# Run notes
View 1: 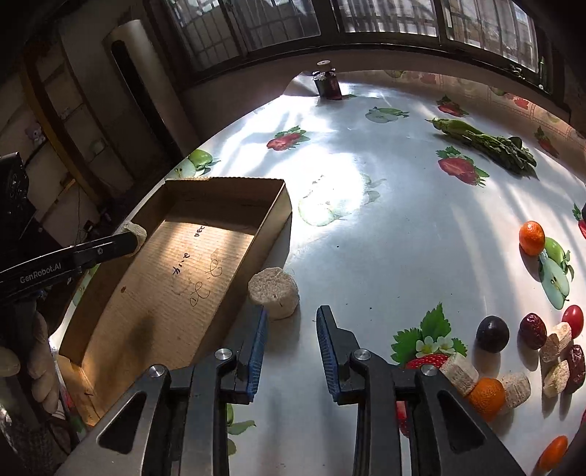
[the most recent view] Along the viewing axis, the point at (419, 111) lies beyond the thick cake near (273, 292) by 178 millimeters.
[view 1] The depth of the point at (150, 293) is 208 millimeters.
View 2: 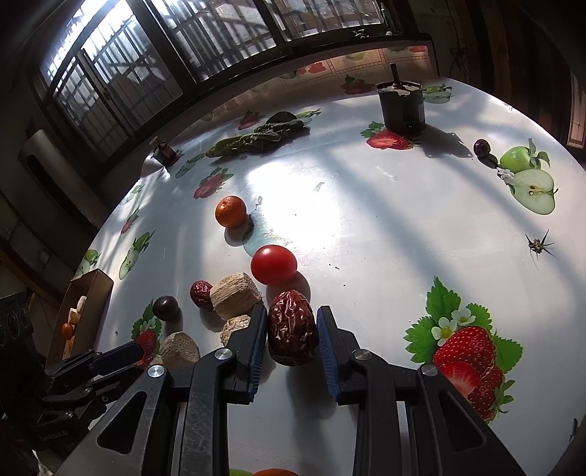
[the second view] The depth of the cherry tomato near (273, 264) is 151 millimeters.
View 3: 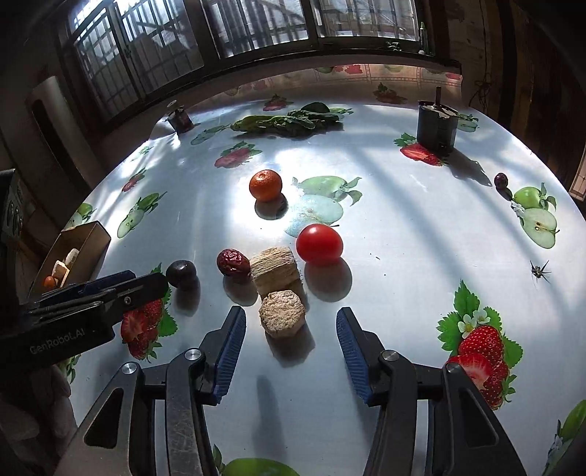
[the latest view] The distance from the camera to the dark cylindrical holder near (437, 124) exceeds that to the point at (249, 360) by 73 millimeters.
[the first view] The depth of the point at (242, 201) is 248 millimeters.
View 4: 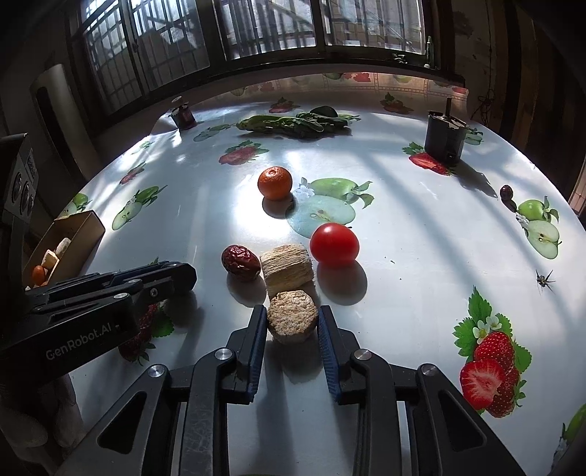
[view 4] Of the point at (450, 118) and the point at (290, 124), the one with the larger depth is the point at (290, 124).
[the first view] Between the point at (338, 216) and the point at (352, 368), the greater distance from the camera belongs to the point at (338, 216).
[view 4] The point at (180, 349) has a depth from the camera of 129 millimeters.
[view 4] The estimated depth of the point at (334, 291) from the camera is 143 millimeters.
